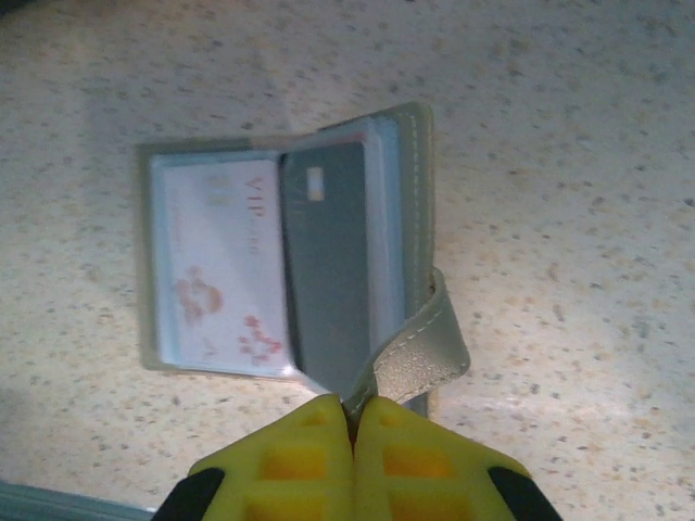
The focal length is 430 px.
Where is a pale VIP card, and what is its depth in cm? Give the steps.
Location: (223, 293)
Edges: (211, 163), (228, 371)
Size in pixels = √((228 − 211)² + (371 − 163)²) = 209 px
Physical size ≈ 9.0 cm
Depth = focal length × physical size / size in pixels = 430 × 9.0 / 209 = 18.5 cm
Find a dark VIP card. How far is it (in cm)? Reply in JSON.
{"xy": [321, 178], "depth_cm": 14.9}
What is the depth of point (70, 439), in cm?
23.9
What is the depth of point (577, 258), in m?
0.145
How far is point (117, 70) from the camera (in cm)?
19.3
